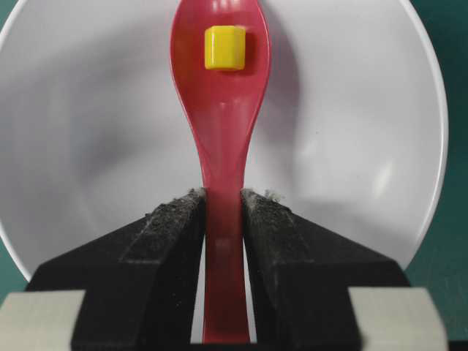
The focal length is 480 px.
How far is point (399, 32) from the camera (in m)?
0.15
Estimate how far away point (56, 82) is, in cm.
18.3
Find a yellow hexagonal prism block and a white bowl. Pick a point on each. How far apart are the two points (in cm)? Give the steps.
Yellow hexagonal prism block: at (224, 47), depth ≈ 16.6 cm
White bowl: at (88, 146), depth ≈ 20.0 cm
Gap in the image plane ≈ 6.6 cm
Depth gap = 20.0 − 16.6 = 3.4 cm
Distance = √(gap in the image plane² + depth gap²) = √(6.6² + 3.4²) = 7.4 cm
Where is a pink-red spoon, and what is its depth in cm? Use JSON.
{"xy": [223, 140], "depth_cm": 16.9}
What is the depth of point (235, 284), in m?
0.16
